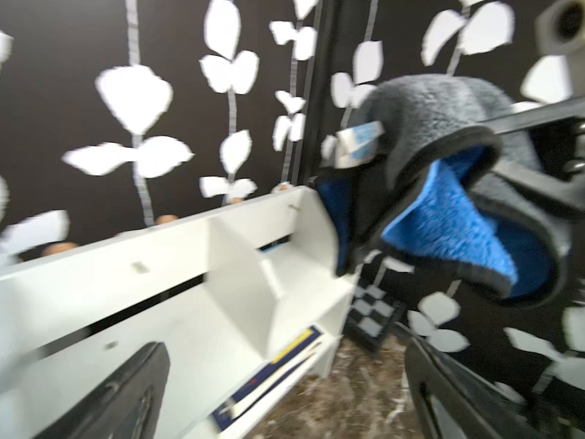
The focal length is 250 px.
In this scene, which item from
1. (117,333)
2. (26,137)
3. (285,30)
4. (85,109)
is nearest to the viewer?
(117,333)

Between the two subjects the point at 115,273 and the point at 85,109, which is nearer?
the point at 115,273

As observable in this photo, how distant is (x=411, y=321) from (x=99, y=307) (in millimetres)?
745

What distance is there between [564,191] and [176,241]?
0.333m

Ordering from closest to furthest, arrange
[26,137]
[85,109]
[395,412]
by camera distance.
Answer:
[26,137]
[85,109]
[395,412]

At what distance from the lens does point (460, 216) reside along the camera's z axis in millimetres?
139

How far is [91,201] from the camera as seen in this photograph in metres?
0.410

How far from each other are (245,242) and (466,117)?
0.222 m

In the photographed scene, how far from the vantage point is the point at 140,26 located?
0.363 meters

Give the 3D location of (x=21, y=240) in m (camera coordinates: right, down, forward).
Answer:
(-0.409, 0.030, 0.362)

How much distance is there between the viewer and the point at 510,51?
447mm

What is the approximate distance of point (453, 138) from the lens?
126 millimetres

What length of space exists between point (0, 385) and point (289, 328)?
0.879ft

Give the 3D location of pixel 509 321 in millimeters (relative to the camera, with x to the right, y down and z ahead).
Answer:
(490, 216, 575)

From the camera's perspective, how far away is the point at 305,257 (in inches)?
18.19

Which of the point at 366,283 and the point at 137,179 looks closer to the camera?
the point at 137,179

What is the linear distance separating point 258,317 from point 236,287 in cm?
4.3

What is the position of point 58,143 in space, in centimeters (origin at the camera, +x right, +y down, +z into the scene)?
(-34.2, -10.4, 34.9)

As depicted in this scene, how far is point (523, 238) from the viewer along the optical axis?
0.519 feet

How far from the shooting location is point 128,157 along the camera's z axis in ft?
1.394

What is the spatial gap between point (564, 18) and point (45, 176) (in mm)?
579

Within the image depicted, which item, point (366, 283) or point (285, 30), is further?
point (366, 283)

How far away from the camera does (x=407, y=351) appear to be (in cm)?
9.5
